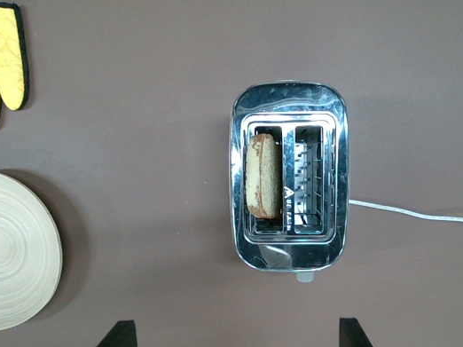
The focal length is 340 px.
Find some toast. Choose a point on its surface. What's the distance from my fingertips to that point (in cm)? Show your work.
Where the fingertips would meet: pixel (238, 325), depth ≈ 16.4 cm
Toast: pixel (263, 175), depth ≈ 41.4 cm
Ahead = object depth − fingertip depth = 41.4 − 16.4 = 25.0 cm
Right of the fingertips ≈ 1.4 cm
Down from the fingertips ≈ -9.0 cm
Distance = √(ahead² + right² + down²) = √(25.0² + 1.4² + (-9.0)²) = 26.6 cm
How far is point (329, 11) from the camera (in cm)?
58.9
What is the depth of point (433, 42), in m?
0.586
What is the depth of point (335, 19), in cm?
59.0
